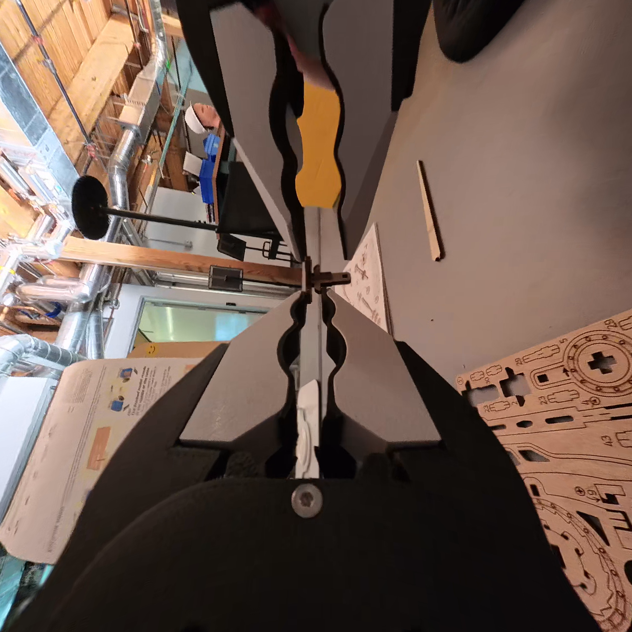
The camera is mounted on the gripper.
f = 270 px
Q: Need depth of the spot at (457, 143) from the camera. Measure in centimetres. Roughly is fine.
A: Roughly 20 cm from the viewpoint.
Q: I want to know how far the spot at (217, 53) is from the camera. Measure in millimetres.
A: 106 mm, roughly.
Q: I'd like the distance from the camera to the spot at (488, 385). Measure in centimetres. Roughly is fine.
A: It's roughly 15 cm from the lens.
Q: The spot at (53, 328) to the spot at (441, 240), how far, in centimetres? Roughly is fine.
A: The distance is about 473 cm.
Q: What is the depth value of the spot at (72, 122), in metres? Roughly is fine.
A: Somewhere near 3.27 m.
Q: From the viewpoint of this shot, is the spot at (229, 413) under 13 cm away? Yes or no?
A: Yes
